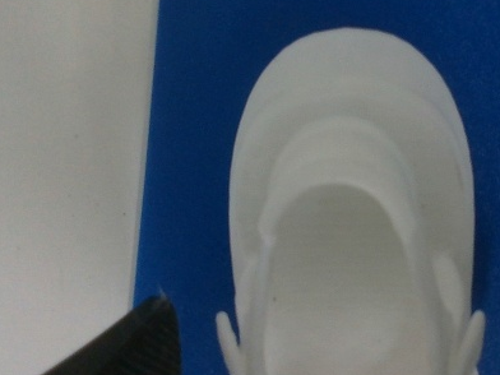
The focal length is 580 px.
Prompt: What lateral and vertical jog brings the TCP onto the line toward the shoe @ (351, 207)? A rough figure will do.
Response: Before approaching the shoe @ (351, 207), the arm must first move 0 centimeters to the right and 2 centimeters up.

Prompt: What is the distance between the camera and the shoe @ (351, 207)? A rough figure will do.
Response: Looking through the camera, the shoe @ (351, 207) is about 14 centimeters away.

